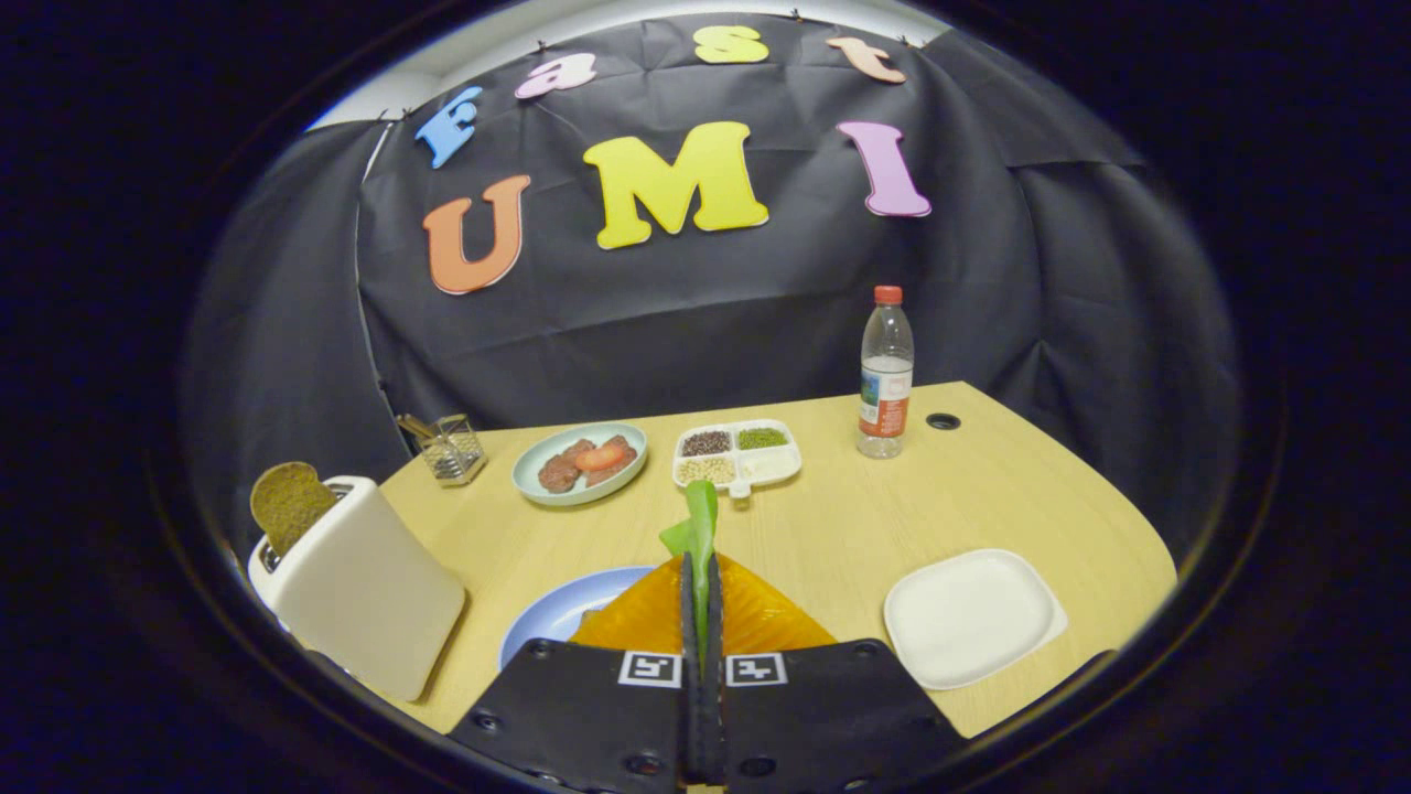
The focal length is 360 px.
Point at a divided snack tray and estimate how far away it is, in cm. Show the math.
Pixel: (756, 467)
Edge pixels: (673, 467), (800, 453)
Size in the image = √((800 − 673)² + (467 − 453)²) = 128 px
Actual size ≈ 16.2 cm
Depth = focal length × actual size / size in the image = 360 × 16.2 / 128 = 45.6 cm
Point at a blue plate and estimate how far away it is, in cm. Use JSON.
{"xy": [551, 619], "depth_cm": 21.0}
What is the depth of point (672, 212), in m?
0.607
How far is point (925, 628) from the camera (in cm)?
17.0
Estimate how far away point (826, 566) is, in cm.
26.7
